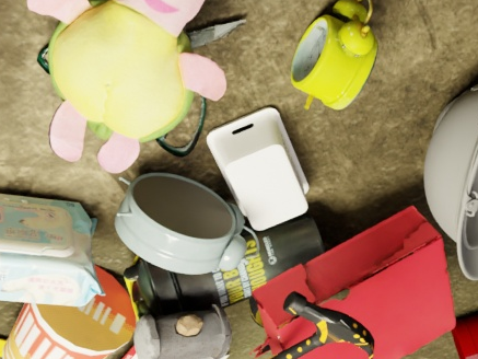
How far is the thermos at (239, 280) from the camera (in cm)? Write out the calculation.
Opposite edges: (131, 294), (323, 247)
Actual size parallel to the image plane ~ 22.2 cm
Size in the image = sqrt((323 - 131)**2 + (294 - 247)**2) = 198 px
Focal length ~ 1000 px
Depth = focal length * actual size / size in the image = 1000 * 22.2 / 198 = 112.1 cm
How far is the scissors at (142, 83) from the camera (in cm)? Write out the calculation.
Opposite edges: (44, 69), (223, 71)
Actual size parallel to the image plane ~ 17.6 cm
Size in the image = sqrt((223 - 44)**2 + (71 - 69)**2) = 179 px
Depth = focal length * actual size / size in the image = 1000 * 17.6 / 179 = 98.3 cm
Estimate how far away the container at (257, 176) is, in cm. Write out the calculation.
Opposite edges: (238, 118), (283, 222)
Actual size parallel to the image plane ~ 12.1 cm
Size in the image = sqrt((283 - 238)**2 + (222 - 118)**2) = 113 px
Depth = focal length * actual size / size in the image = 1000 * 12.1 / 113 = 107.1 cm
